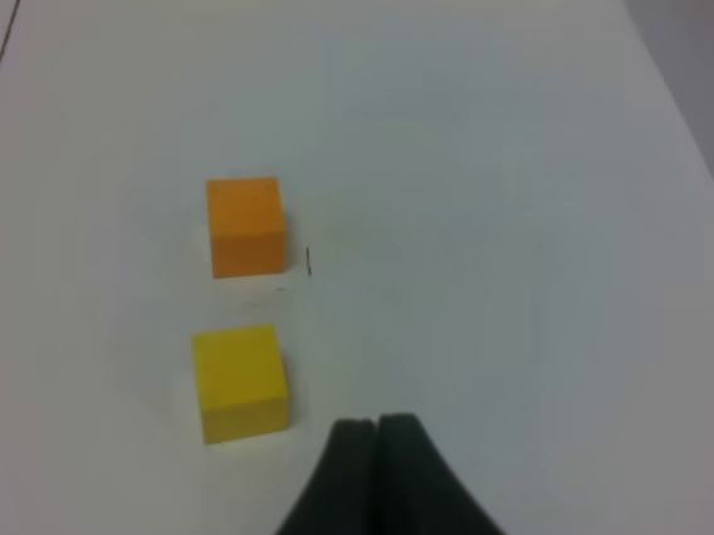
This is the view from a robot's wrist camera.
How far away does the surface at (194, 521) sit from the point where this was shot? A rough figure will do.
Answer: around 358 millimeters
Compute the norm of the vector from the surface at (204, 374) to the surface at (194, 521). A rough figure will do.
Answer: around 68 millimeters
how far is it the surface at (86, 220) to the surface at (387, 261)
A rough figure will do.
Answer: around 183 millimeters
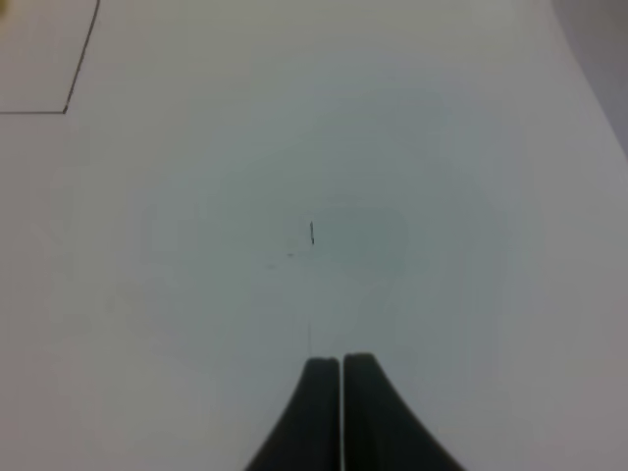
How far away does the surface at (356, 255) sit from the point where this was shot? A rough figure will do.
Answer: around 452 millimeters
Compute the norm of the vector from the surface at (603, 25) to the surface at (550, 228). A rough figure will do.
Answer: around 317 millimeters
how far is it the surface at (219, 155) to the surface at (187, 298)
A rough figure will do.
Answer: around 142 millimeters
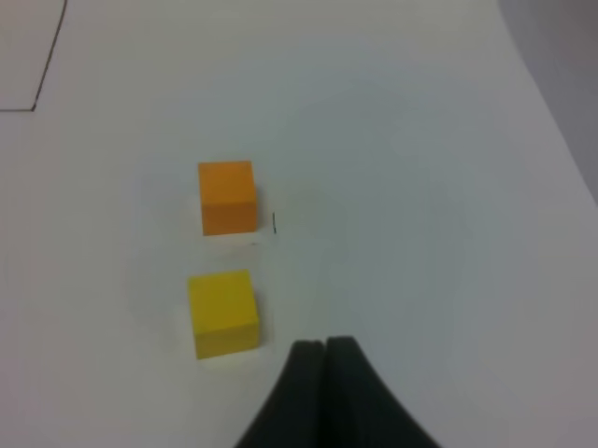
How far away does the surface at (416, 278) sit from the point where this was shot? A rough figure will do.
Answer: around 443 millimeters
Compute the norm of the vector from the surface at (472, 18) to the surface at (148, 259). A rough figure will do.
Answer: around 497 millimeters
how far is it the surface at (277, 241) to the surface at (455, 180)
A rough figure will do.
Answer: around 179 millimeters
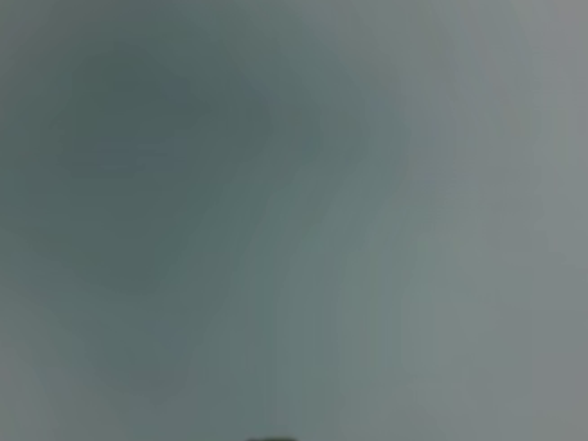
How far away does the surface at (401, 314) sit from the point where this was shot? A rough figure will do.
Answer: around 321 millimeters
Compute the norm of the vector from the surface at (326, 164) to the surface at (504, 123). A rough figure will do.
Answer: around 57 millimeters
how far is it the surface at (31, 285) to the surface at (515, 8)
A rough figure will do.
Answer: around 155 millimeters
